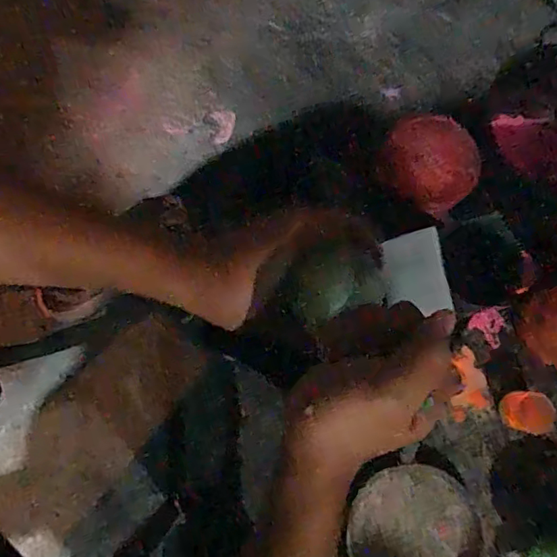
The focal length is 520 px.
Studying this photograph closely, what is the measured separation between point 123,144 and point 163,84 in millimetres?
124

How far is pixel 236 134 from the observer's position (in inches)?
36.51

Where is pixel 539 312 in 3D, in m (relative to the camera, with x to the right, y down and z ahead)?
(0.407, 0.053, 0.800)

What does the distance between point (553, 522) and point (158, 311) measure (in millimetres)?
687

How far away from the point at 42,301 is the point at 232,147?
0.402m

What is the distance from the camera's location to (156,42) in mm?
887

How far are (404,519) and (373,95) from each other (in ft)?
2.349

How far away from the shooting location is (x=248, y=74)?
3.026 ft

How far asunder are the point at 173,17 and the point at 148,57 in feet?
0.291

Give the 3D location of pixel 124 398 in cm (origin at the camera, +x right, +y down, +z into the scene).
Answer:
(-25.3, 19.7, 88.5)

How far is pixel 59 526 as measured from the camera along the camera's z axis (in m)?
0.826

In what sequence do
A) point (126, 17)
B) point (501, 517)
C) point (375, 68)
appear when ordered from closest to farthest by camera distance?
point (501, 517)
point (126, 17)
point (375, 68)

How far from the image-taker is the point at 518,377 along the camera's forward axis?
81.2 cm

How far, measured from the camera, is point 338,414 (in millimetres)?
263

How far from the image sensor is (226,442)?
866 millimetres

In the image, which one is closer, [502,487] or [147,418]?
[502,487]

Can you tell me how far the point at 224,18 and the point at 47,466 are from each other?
32.30 inches

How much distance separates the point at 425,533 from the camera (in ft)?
2.571

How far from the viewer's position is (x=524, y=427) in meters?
0.796

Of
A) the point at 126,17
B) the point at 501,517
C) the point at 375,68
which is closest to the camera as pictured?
the point at 501,517

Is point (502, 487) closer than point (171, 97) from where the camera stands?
Yes

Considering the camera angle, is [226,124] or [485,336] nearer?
[485,336]

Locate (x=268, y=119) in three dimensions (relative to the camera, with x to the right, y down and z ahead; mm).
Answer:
(-18, -288, 935)
